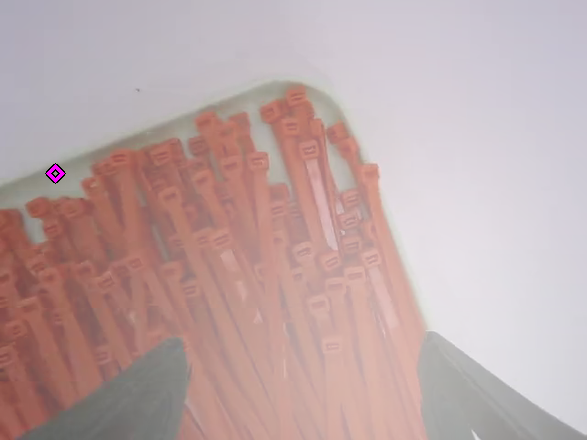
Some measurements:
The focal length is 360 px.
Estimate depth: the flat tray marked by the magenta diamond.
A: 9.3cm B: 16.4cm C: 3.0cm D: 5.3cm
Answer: B: 16.4cm
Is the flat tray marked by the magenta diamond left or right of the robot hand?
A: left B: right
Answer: A: left
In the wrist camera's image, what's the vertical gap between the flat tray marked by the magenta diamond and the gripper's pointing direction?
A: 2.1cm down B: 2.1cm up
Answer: B: 2.1cm up
